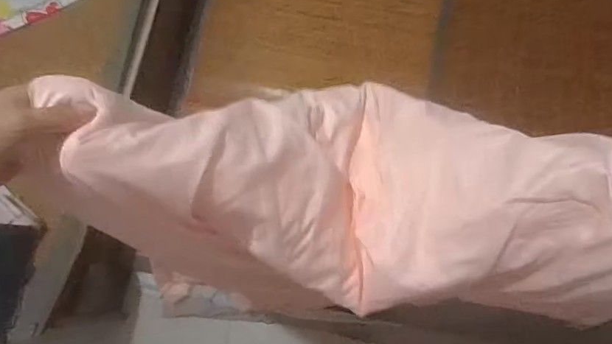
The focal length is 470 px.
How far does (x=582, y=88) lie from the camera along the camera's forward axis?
4.463ft

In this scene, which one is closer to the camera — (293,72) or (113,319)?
(113,319)

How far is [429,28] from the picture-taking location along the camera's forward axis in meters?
1.481

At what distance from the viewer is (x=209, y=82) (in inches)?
56.15

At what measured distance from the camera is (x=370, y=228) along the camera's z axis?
1.845 feet

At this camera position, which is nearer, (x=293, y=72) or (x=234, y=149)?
(x=234, y=149)

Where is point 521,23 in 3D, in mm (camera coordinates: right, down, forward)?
(668, -459, 1482)

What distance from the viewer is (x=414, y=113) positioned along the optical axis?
624 millimetres

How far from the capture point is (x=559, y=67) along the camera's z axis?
1.405 metres

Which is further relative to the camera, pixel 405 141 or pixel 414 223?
pixel 405 141

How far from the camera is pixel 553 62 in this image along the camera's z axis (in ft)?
4.649

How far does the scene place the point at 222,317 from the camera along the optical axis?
4.099 feet

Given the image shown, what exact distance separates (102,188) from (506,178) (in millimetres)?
364

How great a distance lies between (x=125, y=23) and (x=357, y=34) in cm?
71.1

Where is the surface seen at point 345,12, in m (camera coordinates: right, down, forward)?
(0.124, -0.497, 1.505)

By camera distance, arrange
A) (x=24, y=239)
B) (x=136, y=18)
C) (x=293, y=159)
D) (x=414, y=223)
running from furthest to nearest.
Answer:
(x=136, y=18) > (x=414, y=223) > (x=293, y=159) > (x=24, y=239)

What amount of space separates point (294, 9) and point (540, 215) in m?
1.212

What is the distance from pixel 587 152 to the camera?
42.0cm

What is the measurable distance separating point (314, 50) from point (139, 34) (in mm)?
572

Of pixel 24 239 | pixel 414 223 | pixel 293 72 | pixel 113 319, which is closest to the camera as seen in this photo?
pixel 24 239

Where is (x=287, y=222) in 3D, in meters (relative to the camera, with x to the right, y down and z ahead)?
(-0.019, 0.052, 0.473)

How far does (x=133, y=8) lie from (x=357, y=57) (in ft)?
2.269

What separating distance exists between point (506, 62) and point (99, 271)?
134.7 centimetres
